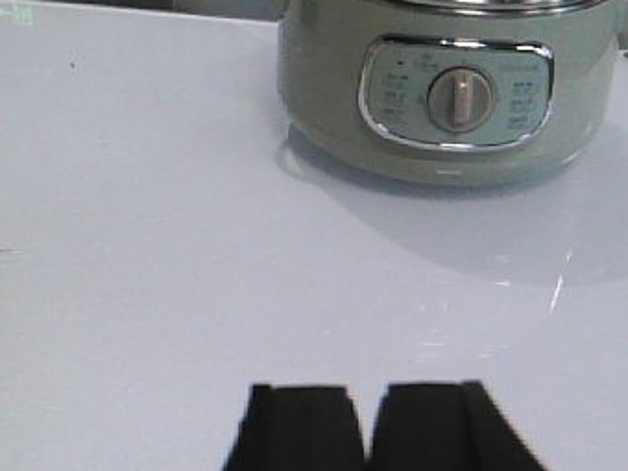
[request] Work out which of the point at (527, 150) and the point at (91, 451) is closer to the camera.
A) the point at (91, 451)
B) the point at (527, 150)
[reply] A) the point at (91, 451)
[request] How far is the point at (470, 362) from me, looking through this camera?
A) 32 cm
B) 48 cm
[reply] B) 48 cm
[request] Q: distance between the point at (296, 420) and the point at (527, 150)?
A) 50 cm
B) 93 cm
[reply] A) 50 cm
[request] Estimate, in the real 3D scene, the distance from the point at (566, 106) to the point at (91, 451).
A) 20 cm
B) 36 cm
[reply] B) 36 cm
